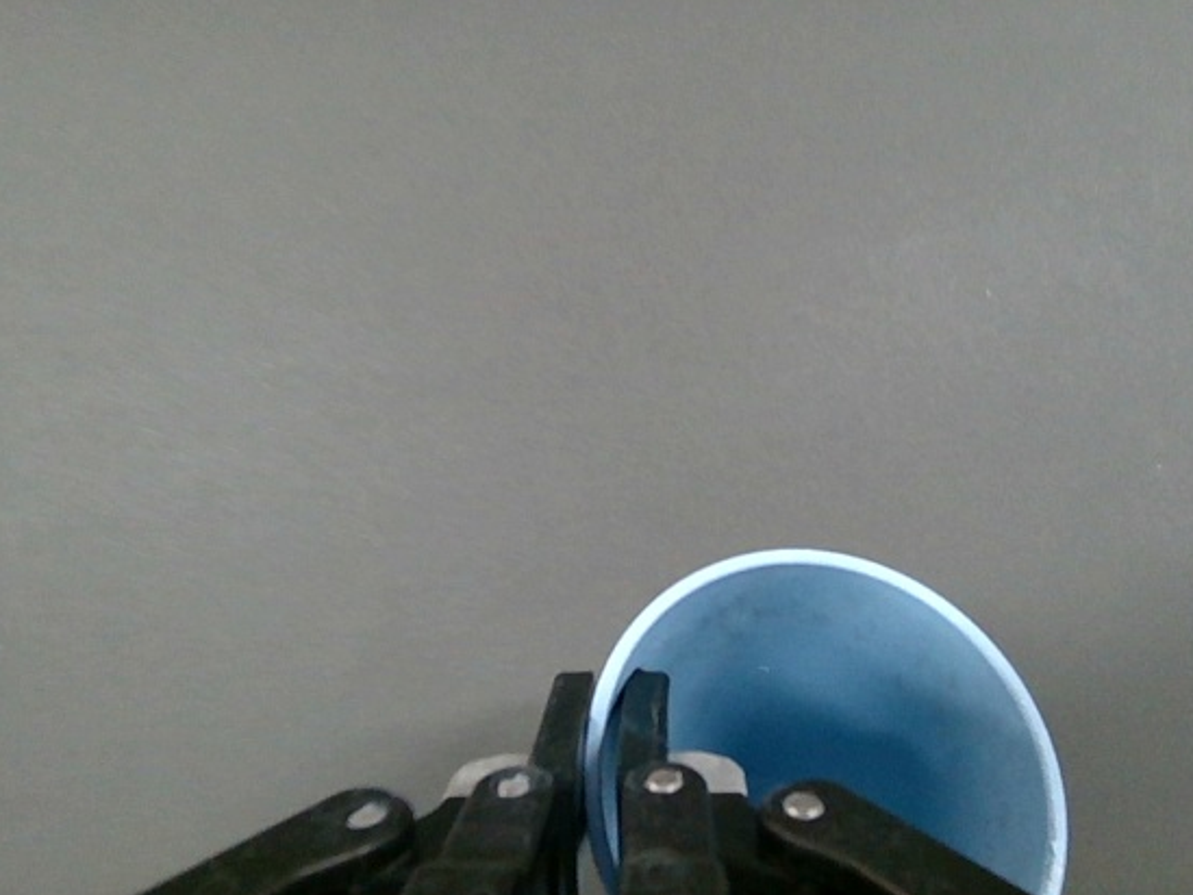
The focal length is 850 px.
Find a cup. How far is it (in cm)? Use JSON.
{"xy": [815, 665], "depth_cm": 18.0}
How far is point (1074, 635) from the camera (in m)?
0.28
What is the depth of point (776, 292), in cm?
28.6
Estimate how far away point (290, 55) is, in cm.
28.0
